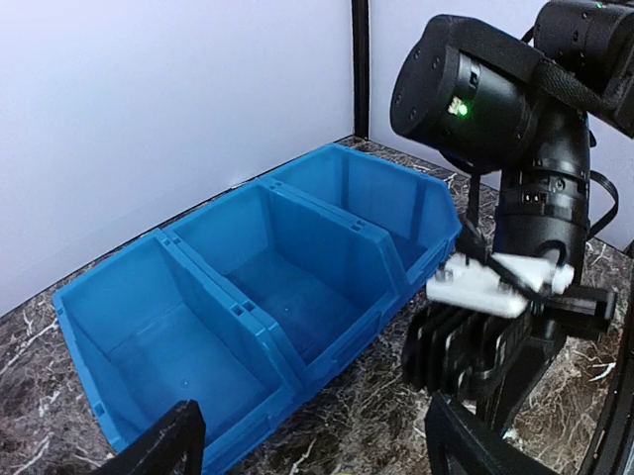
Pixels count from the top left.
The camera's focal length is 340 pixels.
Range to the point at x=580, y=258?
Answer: ~13.8 cm
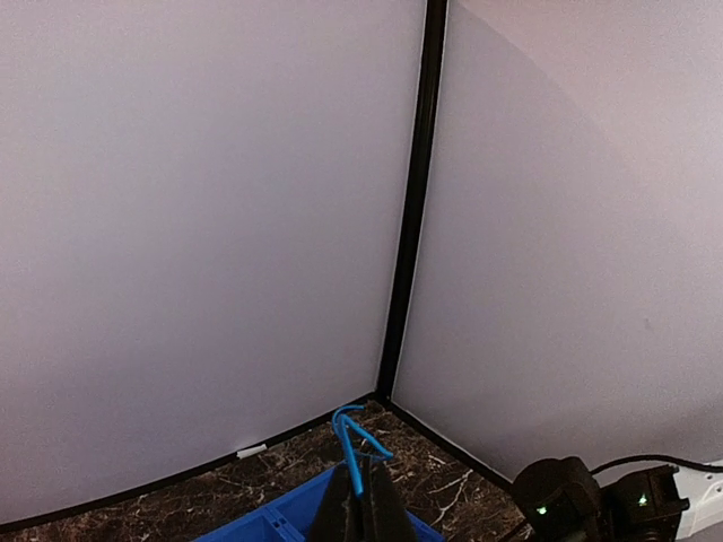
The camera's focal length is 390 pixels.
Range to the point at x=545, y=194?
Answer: ~58.8 cm
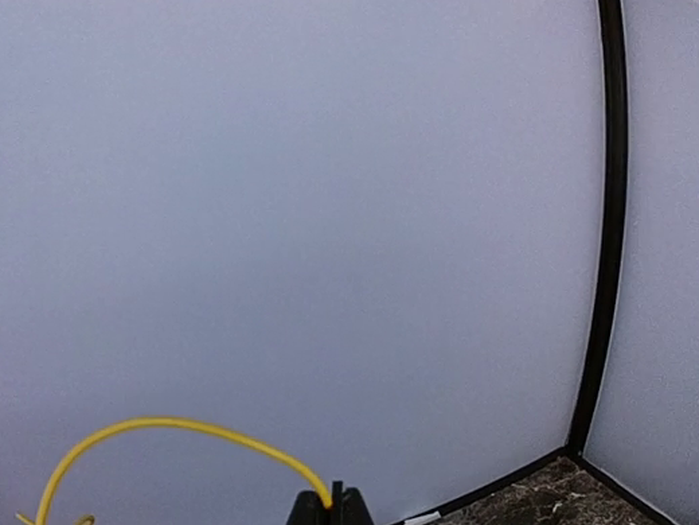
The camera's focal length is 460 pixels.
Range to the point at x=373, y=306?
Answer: ~56.8 cm
